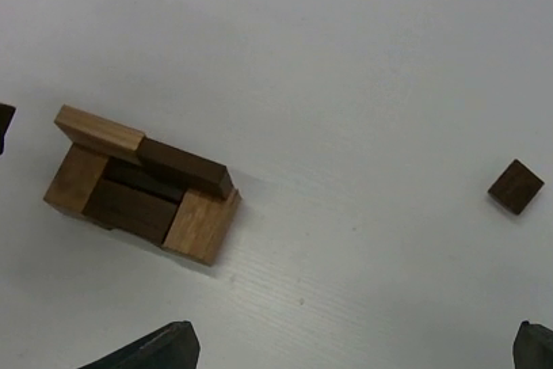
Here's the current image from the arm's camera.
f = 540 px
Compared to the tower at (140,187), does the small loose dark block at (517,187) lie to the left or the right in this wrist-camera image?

Right.

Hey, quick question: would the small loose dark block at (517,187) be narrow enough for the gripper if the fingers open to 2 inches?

Yes.

